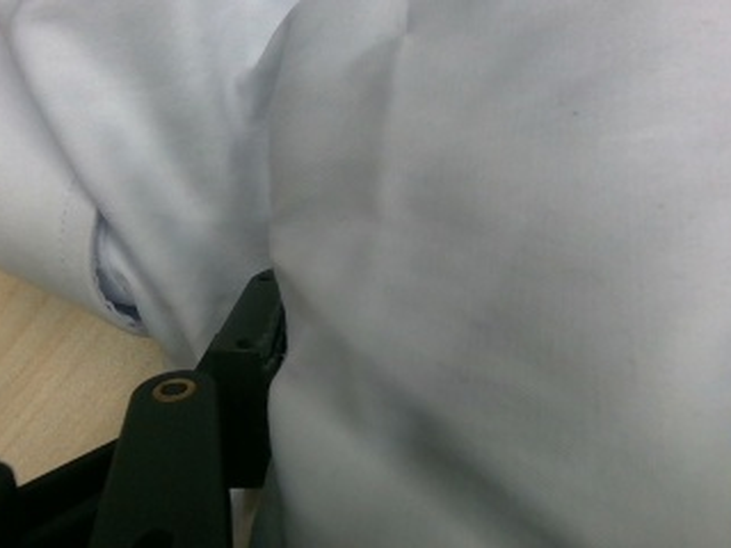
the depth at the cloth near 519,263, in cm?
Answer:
6.2 centimetres
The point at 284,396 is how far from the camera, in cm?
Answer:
7.7 centimetres
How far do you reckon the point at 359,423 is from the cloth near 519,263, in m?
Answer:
0.031 metres
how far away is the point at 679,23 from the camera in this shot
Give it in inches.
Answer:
2.5 inches
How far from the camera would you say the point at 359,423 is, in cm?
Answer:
7.0 centimetres
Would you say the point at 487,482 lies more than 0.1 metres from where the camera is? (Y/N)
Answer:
N
